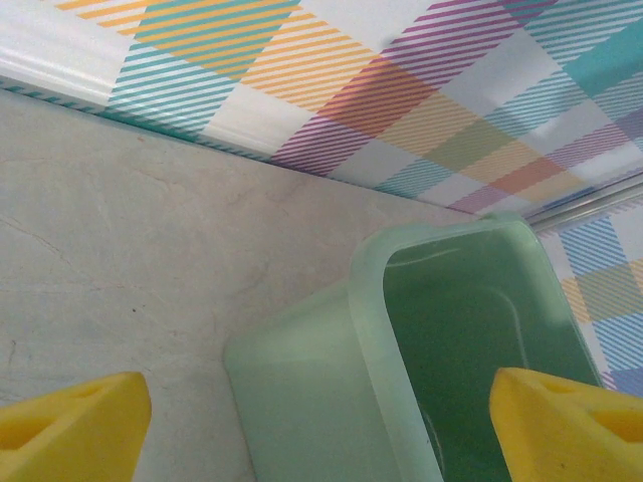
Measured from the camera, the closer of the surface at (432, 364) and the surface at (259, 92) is the surface at (259, 92).
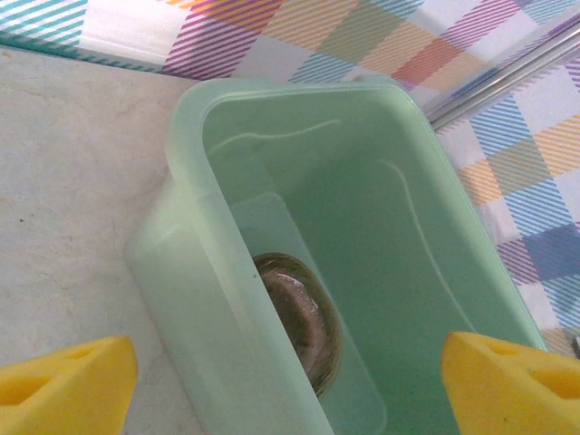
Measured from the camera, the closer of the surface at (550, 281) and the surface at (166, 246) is the surface at (166, 246).
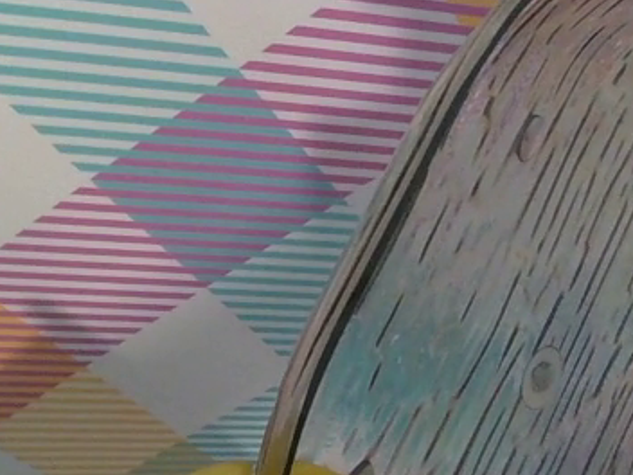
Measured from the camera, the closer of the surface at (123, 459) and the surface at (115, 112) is the surface at (115, 112).
